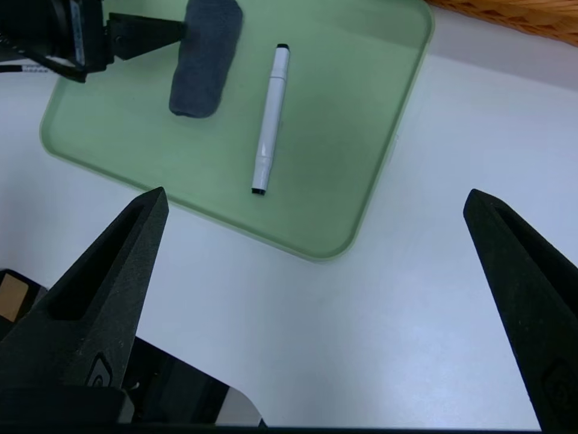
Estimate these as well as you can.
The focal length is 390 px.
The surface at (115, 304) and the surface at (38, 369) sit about 2.2 cm from each other.
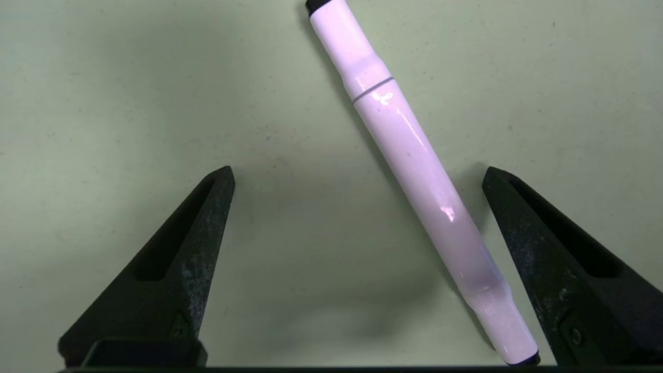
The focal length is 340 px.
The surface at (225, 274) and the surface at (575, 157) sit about 14.1 cm from each other.
